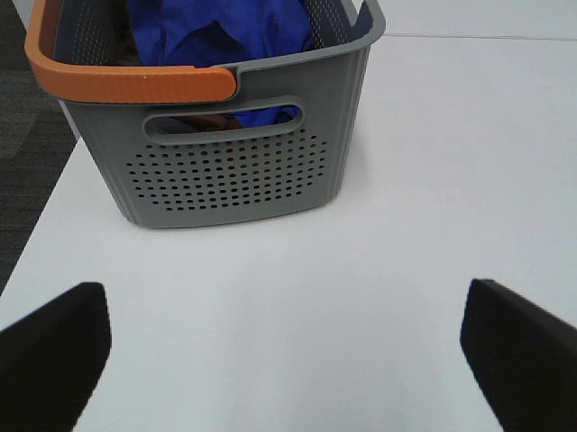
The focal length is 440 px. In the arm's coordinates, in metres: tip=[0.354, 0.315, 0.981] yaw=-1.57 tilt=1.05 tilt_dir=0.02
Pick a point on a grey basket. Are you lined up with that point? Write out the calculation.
Grey basket: at (245, 175)
Going straight down, the gripper lands: below the picture
Gap right in the picture ≈ -0.038 m
Gap up in the picture ≈ 0.208 m
Picture right, in the arm's axes = (cos(yaw), sin(yaw)) = (cos(-1.57), sin(-1.57)) = (0.001, -1.000)
Picture up, in the arm's axes = (-sin(yaw), cos(yaw)) = (1.000, 0.001)
Move = gap right × picture right + gap up × picture up = -0.038 × (0.001, -1.000) + 0.208 × (1.000, 0.001) = (0.208, 0.038) m
New position = tip + move = (0.354, 0.315) + (0.208, 0.038) = (0.562, 0.353) m
Distance to move = √(0.208² + 0.038²) = 0.211 m
Lined up (within 0.02 m)? 0.211 ≥ 0.02, so no
